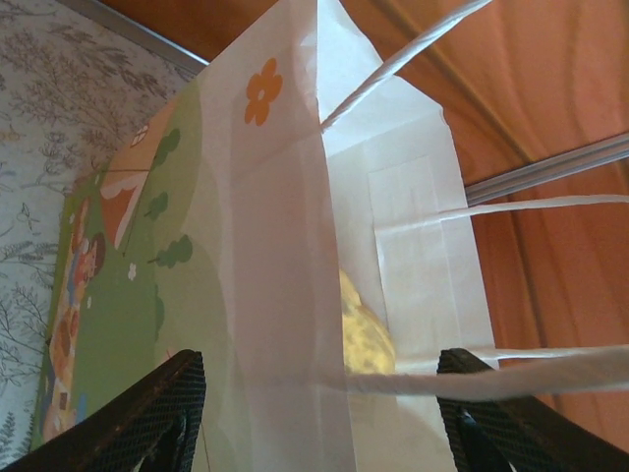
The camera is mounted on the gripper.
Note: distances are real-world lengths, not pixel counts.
The straight-line distance between the spot at pixel x=277, y=397 and the spot at pixel x=489, y=414 is 6 cm.
Ranking the spot at pixel x=489, y=414 and the spot at pixel x=122, y=215 by depth, the farther comes out as the spot at pixel x=122, y=215.
From where the picture was taken, the spot at pixel x=102, y=78 is about 35 cm away.
The scene depth at the spot at pixel x=385, y=152 is 23 cm.
The real-world distance between the spot at pixel x=186, y=373 and the spot at pixel x=314, y=242 is approximately 5 cm.
